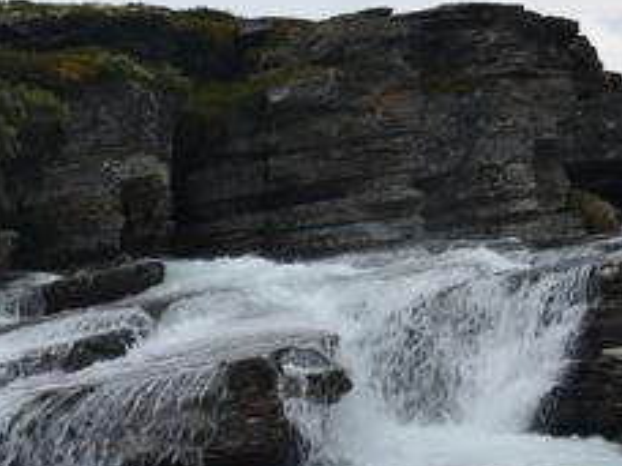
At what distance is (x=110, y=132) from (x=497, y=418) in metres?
23.9

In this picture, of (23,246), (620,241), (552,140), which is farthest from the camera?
(552,140)

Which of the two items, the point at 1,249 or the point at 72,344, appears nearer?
the point at 72,344

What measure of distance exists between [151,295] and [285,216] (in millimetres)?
15076

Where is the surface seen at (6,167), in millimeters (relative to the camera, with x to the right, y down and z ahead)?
(-10620, -2263, 45856)

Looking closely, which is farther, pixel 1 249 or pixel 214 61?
pixel 214 61

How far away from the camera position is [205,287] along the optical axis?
121ft

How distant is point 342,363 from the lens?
28906 mm

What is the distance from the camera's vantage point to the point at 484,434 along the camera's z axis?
1118 inches

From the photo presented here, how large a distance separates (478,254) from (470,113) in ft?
46.8

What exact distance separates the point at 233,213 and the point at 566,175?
14.3 m

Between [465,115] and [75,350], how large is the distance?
88.6ft

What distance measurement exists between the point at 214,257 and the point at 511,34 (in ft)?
55.0

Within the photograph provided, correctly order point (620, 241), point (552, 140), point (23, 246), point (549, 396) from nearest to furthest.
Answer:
point (549, 396), point (620, 241), point (23, 246), point (552, 140)

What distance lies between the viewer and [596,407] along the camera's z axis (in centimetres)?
2817

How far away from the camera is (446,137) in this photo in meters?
53.2

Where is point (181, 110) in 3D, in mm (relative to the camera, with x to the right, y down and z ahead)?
(-5239, -4924, 53309)

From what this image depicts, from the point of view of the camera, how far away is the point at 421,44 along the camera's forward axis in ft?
182

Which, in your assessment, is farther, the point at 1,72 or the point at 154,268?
the point at 1,72

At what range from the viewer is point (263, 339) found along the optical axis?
28802 millimetres

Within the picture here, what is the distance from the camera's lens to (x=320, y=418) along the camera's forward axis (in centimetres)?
2705

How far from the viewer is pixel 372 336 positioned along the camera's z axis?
3161 centimetres

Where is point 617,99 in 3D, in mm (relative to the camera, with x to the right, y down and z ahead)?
(13381, -5785, 57795)
